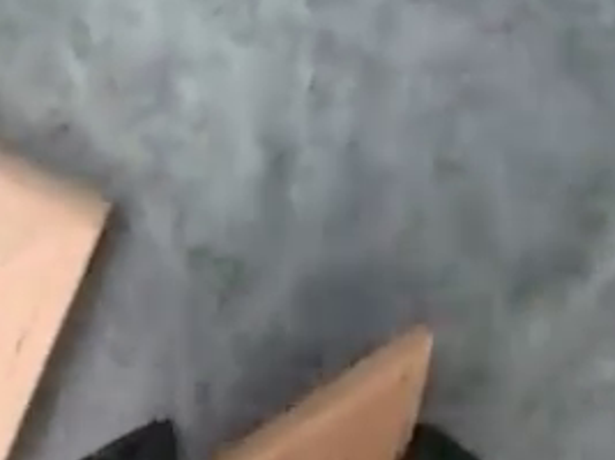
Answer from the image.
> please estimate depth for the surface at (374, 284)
4.9 inches
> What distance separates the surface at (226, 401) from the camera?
5.0 inches
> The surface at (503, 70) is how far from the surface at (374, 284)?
1.1 inches
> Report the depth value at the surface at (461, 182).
4.8 inches
